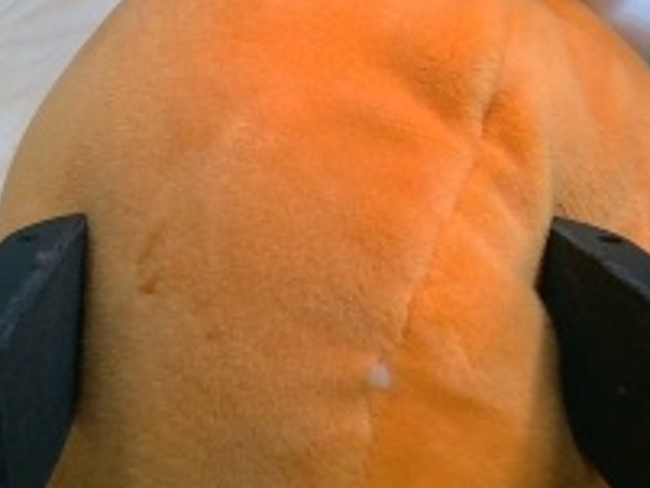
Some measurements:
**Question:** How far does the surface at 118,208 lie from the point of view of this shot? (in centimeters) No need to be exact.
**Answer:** 9 cm

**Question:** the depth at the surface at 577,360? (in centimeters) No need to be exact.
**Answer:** 9 cm

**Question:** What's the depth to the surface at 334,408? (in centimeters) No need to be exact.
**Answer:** 8 cm

